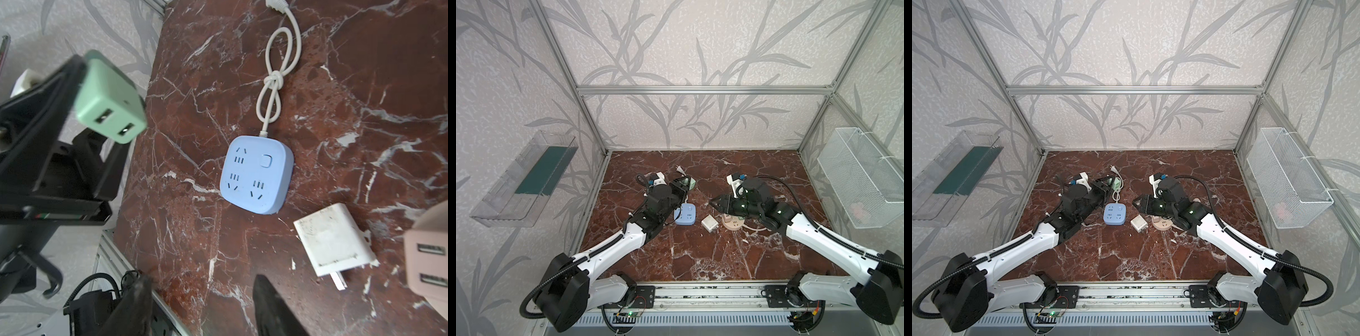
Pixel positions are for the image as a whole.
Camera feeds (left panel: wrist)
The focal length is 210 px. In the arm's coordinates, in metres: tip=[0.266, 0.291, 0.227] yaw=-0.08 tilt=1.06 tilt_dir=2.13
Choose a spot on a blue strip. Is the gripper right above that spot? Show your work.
Blue strip: at (256, 174)
Spot straight below the gripper: (327, 255)
Gap right in the image: about -0.073 m
Gap up in the image: about 0.094 m
Image right, in the arm's axes = (cos(yaw), sin(yaw)) = (cos(-0.08), sin(-0.08)) = (0.997, -0.080)
Image up, in the arm's axes = (-sin(yaw), cos(yaw)) = (0.080, 0.997)
Move = gap right * image right + gap up * image up = -0.073 * (0.997, -0.080) + 0.094 * (0.080, 0.997) = (-0.065, 0.100) m
Target = tip + move = (0.266, 0.291) + (-0.065, 0.100) = (0.201, 0.391) m
Length of the move = sqrt((-0.065)^2 + 0.100^2) = 0.119 m
Lined up (within 0.02 m)? 0.119 >= 0.02, so no
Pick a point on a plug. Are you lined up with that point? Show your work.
Plug: at (108, 100)
Spot straight below the gripper: (327, 255)
Gap right in the image: about -0.036 m
Gap up in the image: about 0.088 m
Image right, in the arm's axes = (cos(yaw), sin(yaw)) = (cos(-0.08), sin(-0.08)) = (0.997, -0.080)
Image up, in the arm's axes = (-sin(yaw), cos(yaw)) = (0.080, 0.997)
Move = gap right * image right + gap up * image up = -0.036 * (0.997, -0.080) + 0.088 * (0.080, 0.997) = (-0.029, 0.091) m
Target = tip + move = (0.266, 0.291) + (-0.029, 0.091) = (0.237, 0.382) m
Length of the move = sqrt((-0.029)^2 + 0.091^2) = 0.096 m
Lined up (within 0.02 m)? 0.096 >= 0.02, so no
